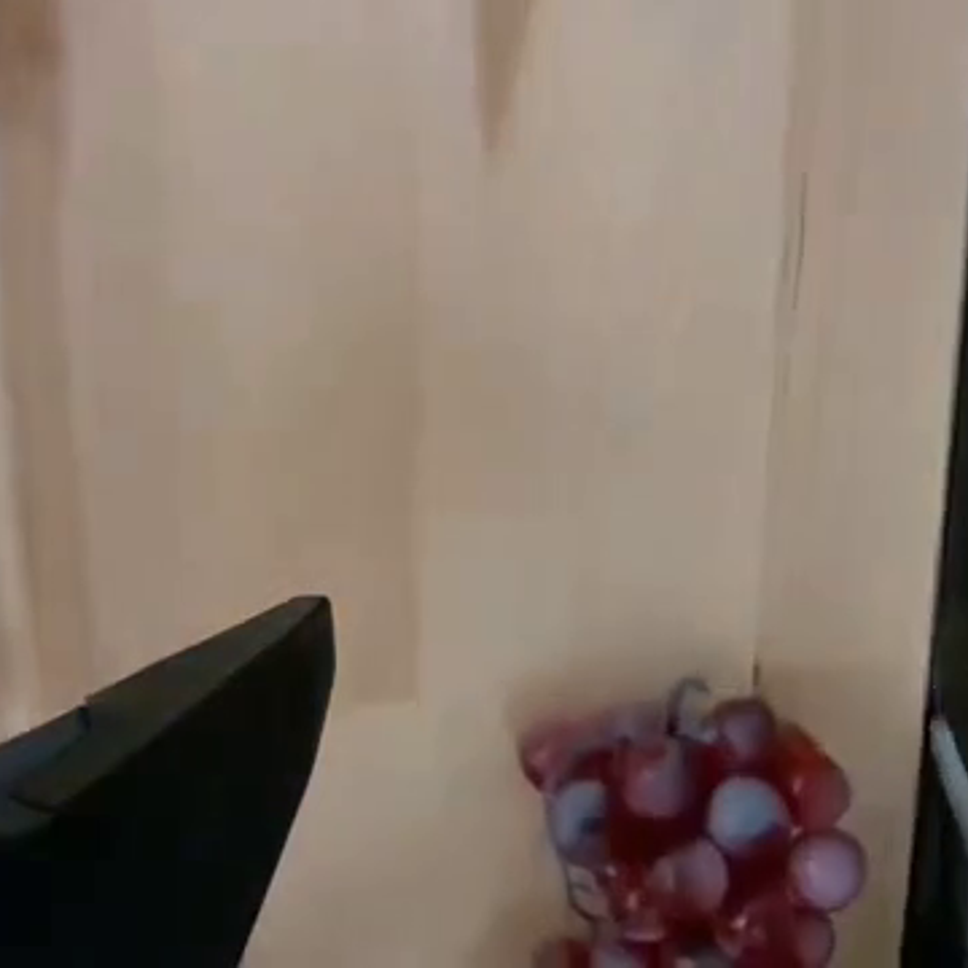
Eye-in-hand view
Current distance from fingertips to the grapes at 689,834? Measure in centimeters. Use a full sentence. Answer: Right now, the grapes at 689,834 are 10.7 centimeters from the gripper tips.
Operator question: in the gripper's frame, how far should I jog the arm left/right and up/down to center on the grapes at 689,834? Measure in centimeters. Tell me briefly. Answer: Go 1.6 centimeters to the right and 8.5 centimeters down.
